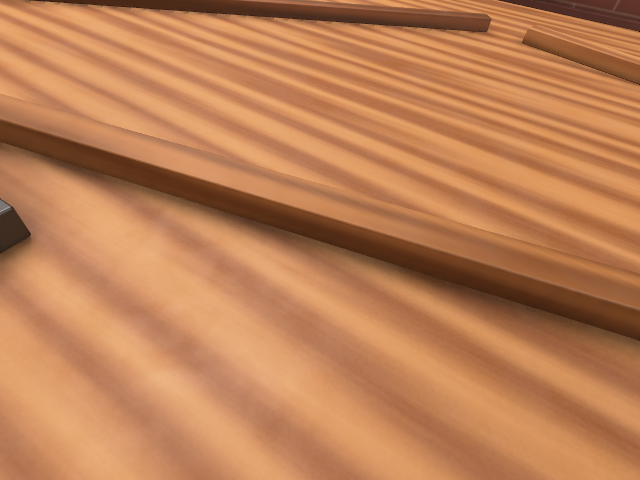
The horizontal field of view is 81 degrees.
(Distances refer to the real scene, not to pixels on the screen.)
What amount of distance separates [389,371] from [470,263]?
0.300ft

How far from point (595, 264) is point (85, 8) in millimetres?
784

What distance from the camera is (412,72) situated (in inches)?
21.08

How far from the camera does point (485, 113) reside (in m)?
0.46

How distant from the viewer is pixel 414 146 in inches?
15.55

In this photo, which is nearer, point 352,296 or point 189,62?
point 352,296

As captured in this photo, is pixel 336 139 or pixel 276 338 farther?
pixel 336 139

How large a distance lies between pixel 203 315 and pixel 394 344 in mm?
120

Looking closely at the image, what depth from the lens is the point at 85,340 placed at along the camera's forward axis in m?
0.22

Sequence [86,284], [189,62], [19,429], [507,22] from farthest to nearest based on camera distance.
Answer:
[507,22], [189,62], [86,284], [19,429]

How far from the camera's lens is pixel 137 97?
1.381ft

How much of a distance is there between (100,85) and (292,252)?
13.34 inches

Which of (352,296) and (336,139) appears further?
(336,139)

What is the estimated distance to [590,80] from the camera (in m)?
0.57

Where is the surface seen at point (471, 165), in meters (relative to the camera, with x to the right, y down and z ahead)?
(0.153, -0.075, 0.378)

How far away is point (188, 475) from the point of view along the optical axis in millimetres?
175

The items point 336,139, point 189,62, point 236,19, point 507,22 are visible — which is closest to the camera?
point 336,139

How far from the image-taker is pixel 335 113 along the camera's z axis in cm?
43.2

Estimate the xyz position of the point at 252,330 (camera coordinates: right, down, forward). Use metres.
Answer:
(-0.041, 0.056, 0.230)

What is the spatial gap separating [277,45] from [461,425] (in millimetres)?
556

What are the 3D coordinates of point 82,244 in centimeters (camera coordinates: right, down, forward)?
(-16.9, 0.3, 26.6)

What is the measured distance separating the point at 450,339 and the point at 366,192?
14.9 centimetres

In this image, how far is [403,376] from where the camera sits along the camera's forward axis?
217 mm
